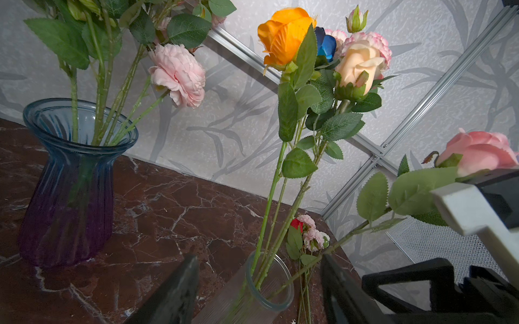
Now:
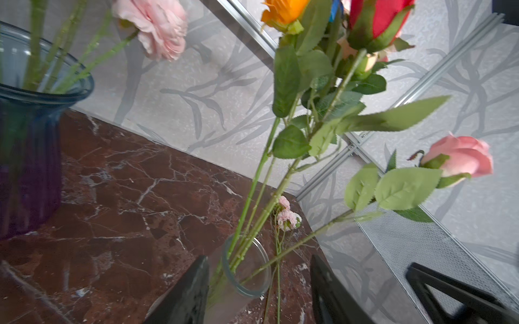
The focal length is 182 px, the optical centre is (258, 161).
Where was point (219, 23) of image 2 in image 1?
[231, 66]
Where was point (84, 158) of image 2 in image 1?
[127, 193]
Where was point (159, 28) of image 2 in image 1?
[184, 86]
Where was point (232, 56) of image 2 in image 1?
[245, 90]
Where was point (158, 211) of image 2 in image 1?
[189, 237]
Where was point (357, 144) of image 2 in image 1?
[380, 155]
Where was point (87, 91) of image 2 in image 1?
[134, 140]
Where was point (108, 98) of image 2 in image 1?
[145, 141]
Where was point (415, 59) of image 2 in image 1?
[427, 64]
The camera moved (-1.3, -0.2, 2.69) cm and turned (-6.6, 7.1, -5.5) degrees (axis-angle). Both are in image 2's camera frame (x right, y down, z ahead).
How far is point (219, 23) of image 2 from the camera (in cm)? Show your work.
Same point in image 1: (231, 66)
Lens distortion: small, but non-square pixels can throw off triangulation
Depth ≈ 43.5 cm
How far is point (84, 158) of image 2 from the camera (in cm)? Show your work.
Same point in image 1: (127, 193)
Lens distortion: small
Corrected for the turn = (127, 193) rotated by (6.6, -7.1, 5.5) degrees = (89, 159)
Shift in x = 89 - 84 = 5 px, too small to triangulate
Depth ≈ 36.5 cm
